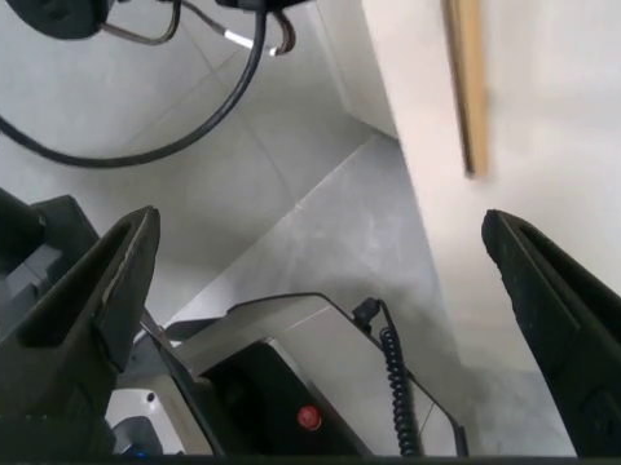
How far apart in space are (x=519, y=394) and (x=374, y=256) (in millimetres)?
351

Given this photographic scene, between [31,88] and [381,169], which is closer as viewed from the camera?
[31,88]

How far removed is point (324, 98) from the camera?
904mm

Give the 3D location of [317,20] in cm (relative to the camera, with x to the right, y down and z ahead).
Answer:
(1.2, -38.7, 76.8)

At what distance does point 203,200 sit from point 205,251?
13.4 cm

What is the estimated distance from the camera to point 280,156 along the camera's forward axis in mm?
923

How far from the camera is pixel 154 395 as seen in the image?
0.544 meters

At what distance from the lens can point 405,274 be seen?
833 mm

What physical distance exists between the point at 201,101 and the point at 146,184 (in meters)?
0.183

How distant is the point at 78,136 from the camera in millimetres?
662

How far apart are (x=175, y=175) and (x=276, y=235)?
295mm

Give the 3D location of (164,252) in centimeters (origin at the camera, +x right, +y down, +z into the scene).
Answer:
(-31.0, 4.2, 88.9)

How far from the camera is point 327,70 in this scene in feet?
2.852

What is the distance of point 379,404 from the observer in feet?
2.283

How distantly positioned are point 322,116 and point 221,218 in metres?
0.314

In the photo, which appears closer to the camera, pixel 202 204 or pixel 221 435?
pixel 221 435

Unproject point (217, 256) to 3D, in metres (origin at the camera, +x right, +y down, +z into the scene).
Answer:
(-0.215, 0.055, 0.978)

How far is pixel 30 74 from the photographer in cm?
57.9

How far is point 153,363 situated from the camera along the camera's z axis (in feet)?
1.907

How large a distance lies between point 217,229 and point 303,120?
0.300m

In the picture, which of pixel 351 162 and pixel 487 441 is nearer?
pixel 487 441
